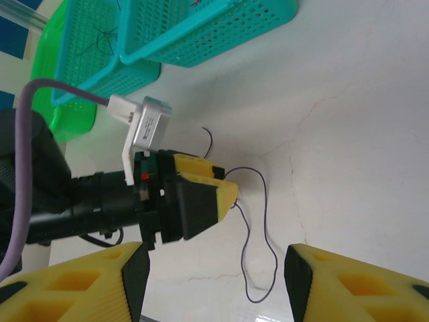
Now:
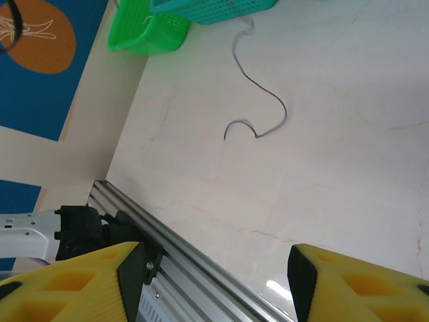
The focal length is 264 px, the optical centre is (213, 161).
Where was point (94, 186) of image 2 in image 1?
hidden
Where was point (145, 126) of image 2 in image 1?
hidden
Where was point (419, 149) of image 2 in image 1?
[284, 165]
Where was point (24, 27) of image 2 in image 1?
out of view
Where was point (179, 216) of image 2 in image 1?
hidden
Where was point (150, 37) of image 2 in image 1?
[59, 126]
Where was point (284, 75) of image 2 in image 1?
[180, 132]
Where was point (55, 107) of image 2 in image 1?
out of view
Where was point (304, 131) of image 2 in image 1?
hidden
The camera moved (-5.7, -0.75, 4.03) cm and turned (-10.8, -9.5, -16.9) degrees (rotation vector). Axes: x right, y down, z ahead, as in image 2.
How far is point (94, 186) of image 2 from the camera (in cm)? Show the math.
Match in image 1: hidden, so can't triangulate
Depth ~ 74.9 cm
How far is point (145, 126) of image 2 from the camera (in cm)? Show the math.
Match in image 1: hidden, so can't triangulate
Depth ~ 62.3 cm
